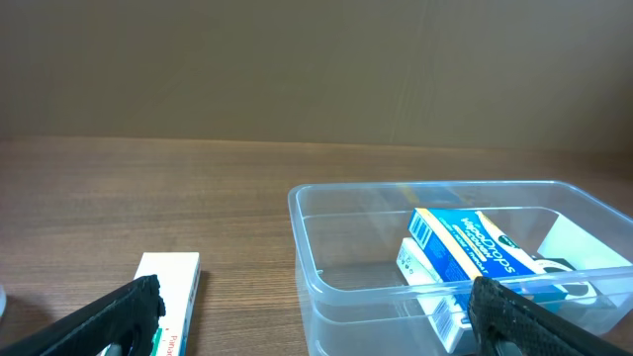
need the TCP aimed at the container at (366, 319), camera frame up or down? down
